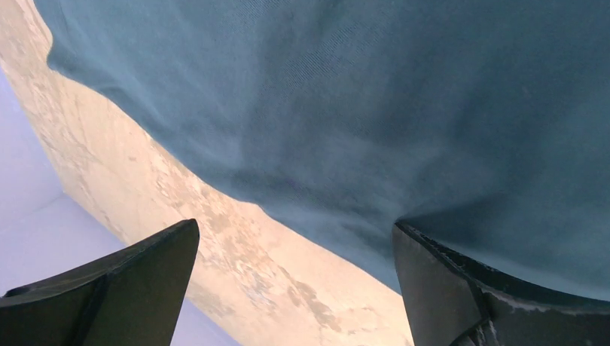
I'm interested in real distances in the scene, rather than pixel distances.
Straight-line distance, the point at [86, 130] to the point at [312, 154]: 0.26 m.
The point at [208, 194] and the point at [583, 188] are 0.21 m apart.
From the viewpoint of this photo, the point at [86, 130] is 0.30 m away.
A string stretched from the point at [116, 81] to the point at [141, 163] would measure 0.09 m.
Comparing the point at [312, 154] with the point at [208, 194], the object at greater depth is the point at [208, 194].
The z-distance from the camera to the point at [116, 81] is 0.20 m.
